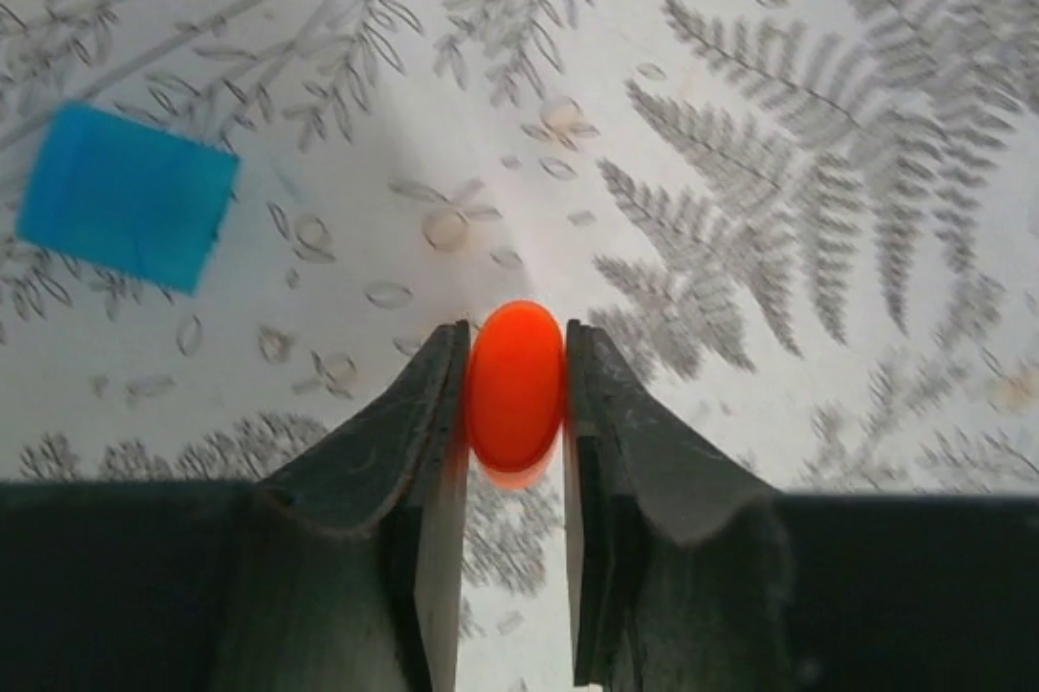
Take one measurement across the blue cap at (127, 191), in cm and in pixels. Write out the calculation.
True span ≈ 2.6 cm
Opposite edges: (103, 267), (149, 127)
Span in pixels = √((149 - 103)² + (267 - 127)²) = 147 px
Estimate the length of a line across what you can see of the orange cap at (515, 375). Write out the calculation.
True span ≈ 2.8 cm
Opposite edges: (515, 301), (515, 486)
Span in pixels = 486 - 301 = 185 px
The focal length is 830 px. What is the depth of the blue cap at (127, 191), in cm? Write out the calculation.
Depth = focal length · true span / span in pixels = 830 · 2.6 / 147 = 14.7 cm
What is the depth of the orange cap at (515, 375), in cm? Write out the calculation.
Depth = focal length · true span / span in pixels = 830 · 2.8 / 185 = 12.6 cm
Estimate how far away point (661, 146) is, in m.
0.180
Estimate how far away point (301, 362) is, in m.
0.165
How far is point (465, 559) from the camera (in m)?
0.090
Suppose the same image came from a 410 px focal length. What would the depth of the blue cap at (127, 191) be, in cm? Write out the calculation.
Depth = focal length · true span / span in pixels = 410 · 2.6 / 147 = 7.3 cm
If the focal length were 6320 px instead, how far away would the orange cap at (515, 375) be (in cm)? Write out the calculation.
Depth = focal length · true span / span in pixels = 6320 · 2.8 / 185 = 95.7 cm
